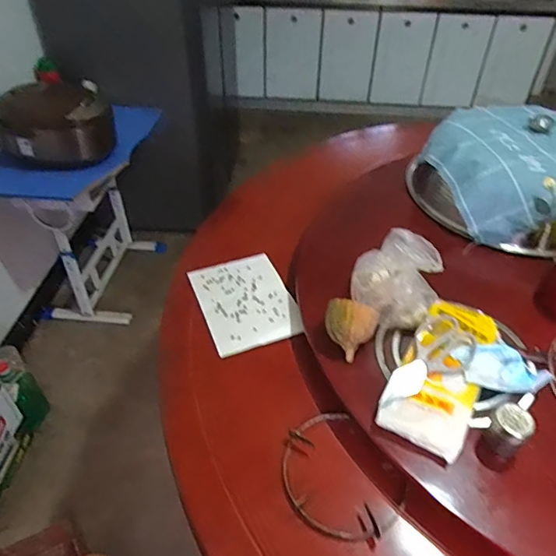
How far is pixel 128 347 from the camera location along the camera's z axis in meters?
1.684

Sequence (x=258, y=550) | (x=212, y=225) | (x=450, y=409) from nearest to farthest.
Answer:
(x=258, y=550)
(x=450, y=409)
(x=212, y=225)

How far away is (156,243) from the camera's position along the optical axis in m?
2.144

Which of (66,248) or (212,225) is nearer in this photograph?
(212,225)

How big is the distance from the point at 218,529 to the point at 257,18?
2.506 metres

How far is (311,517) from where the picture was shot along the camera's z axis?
0.654m

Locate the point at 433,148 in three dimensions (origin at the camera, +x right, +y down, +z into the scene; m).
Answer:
(0.366, -0.305, 1.117)

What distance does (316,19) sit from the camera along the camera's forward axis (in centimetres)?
260.7

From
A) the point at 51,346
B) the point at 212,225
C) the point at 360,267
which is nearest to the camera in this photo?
the point at 360,267

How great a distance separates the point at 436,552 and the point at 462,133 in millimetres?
836

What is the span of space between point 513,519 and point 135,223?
75.92 inches

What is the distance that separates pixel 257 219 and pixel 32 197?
2.186 ft

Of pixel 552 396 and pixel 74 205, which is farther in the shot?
pixel 74 205

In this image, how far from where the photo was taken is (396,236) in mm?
824

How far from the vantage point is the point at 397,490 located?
0.679 m

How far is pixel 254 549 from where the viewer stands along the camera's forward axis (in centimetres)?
64.3

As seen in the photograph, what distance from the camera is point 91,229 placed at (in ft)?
6.590

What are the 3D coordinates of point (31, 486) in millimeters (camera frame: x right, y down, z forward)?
(-706, 597, 1359)

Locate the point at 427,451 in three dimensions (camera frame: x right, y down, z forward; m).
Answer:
(0.214, 0.249, 0.680)

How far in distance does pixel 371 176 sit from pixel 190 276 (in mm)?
496

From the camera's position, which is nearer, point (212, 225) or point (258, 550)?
point (258, 550)

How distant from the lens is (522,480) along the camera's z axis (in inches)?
26.13

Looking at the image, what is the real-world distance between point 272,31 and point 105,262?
158.0 cm
